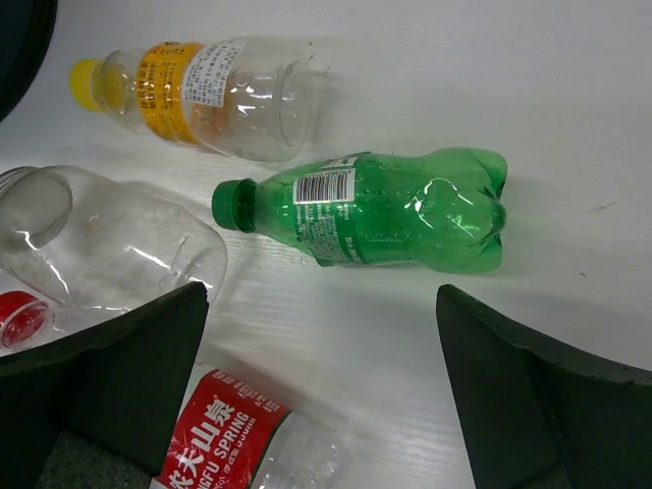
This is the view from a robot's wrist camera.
The yellow-label bottle @ <195, 92> - right of the hand or not? Yes or no? no
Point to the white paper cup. I can't find the white paper cup in this picture.
